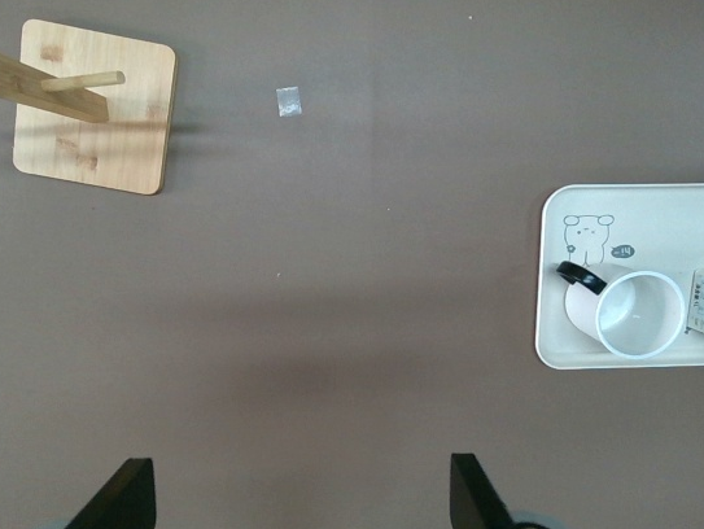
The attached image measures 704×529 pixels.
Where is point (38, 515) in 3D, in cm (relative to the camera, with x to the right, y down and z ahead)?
(-39.6, 31.7, 60.9)

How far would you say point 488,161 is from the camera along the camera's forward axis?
0.575 meters

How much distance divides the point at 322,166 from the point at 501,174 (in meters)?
0.203

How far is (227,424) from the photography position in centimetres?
60.4

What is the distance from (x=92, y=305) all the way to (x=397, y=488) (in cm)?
43.3

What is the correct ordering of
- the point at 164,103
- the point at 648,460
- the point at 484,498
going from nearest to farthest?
1. the point at 484,498
2. the point at 164,103
3. the point at 648,460

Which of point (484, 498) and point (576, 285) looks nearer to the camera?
point (484, 498)

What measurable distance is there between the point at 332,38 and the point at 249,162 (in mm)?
161

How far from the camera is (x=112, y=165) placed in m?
0.545

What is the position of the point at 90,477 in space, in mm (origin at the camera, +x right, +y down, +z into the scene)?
(-326, 266, 605)

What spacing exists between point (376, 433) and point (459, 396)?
0.367 feet

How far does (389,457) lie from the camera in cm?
62.1

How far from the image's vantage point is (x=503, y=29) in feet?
1.821

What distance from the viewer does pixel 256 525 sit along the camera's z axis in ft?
2.054

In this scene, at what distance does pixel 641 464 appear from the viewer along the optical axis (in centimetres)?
64.0

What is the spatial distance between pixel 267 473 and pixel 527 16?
611 millimetres

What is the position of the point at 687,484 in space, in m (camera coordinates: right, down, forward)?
(0.433, 0.284, 0.648)

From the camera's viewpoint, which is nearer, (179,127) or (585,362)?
(179,127)

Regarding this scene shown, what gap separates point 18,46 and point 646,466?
89.0cm

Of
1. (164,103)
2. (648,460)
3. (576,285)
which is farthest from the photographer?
(648,460)

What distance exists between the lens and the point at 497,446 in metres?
0.626

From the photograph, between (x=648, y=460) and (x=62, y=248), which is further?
(x=648, y=460)

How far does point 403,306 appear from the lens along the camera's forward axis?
0.594 metres
